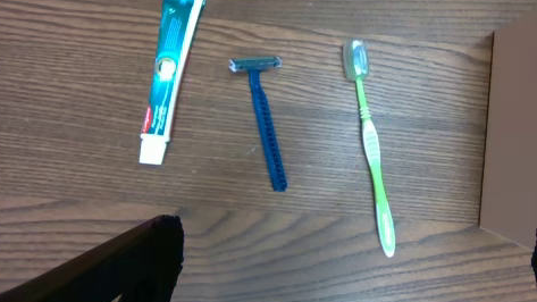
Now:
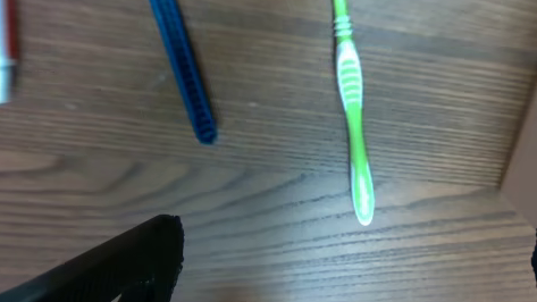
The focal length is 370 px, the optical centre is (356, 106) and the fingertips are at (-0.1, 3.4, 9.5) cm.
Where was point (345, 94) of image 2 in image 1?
[369, 155]
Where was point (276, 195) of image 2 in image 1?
[324, 235]
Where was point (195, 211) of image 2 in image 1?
[266, 250]
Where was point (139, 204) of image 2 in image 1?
[226, 245]
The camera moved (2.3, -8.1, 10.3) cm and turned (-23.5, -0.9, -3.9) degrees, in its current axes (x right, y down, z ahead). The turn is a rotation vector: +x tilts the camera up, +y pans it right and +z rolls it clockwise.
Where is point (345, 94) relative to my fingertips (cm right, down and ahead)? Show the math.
Match in image 1: (369, 155)
Lens distortion: small
With the camera's turn undone = (369, 155) rotated by (23.5, 0.9, 3.9) degrees = (377, 1)
Shift in y = 1 - 94 = -93 px
Pixels from centre = 1 - 106 = -105 px
Depth = (focal length * move down - pixels from centre * move ahead) / shift = (370 * (-8.1) - (-105) * 10.3) / (-93) = (-2997 - (-1081.5)) / (-93) = -1915.5 / (-93) = 20.6 cm
Right of the camera = (x - centre x) * depth / focal length = (345 - 356) * 20.6 / 370 = -0.6 cm
Down from the camera = (y - centre y) * depth / focal length = (94 - 106) * 20.6 / 370 = -0.7 cm
Offset = (right, down, depth) - fingertips = (-0.6, -0.7, 20.6) - (-0.1, 3.4, 9.5) = (-0.5, -4.1, 11.1) cm
Between the fingers? no
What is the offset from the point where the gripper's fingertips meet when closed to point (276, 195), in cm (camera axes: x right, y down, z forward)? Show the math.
Match in image 1: (324, 235)
Lens distortion: small
With the camera's turn undone = (324, 235) rotated by (23.5, 0.9, 3.9) degrees = (328, 76)
Shift in y = 76 - 195 = -119 px
Pixels from centre = 76 - 106 = -30 px
Depth = (focal length * move down - pixels from centre * move ahead) / shift = (370 * (-8.1) - (-30) * 10.3) / (-119) = (-2997 - (-309)) / (-119) = -2688 / (-119) = 22.6 cm
Right of the camera = (x - centre x) * depth / focal length = (276 - 356) * 22.6 / 370 = -4.9 cm
Down from the camera = (y - centre y) * depth / focal length = (195 - 106) * 22.6 / 370 = 5.4 cm
Offset = (right, down, depth) - fingertips = (-4.9, 5.4, 22.6) - (-0.1, 3.4, 9.5) = (-4.8, 2.0, 13.1) cm
Between the fingers? no
